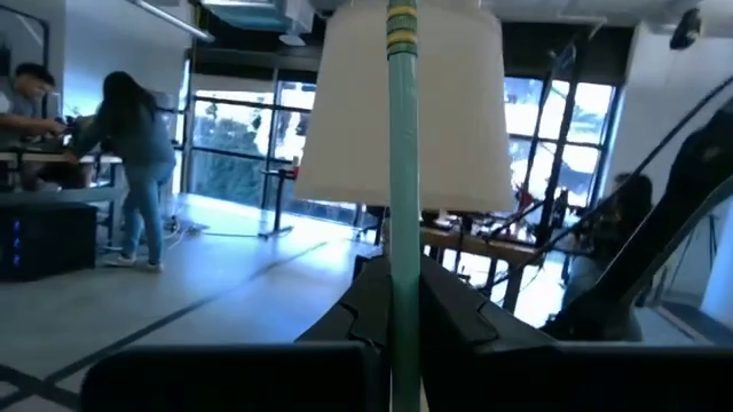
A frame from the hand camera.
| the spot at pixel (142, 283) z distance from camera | 2.7 m |
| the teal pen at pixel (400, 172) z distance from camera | 0.1 m |
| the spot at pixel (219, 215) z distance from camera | 4.8 m |
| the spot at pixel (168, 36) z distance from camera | 4.6 m |
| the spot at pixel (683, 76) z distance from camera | 3.9 m |
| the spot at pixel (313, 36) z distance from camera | 4.7 m |
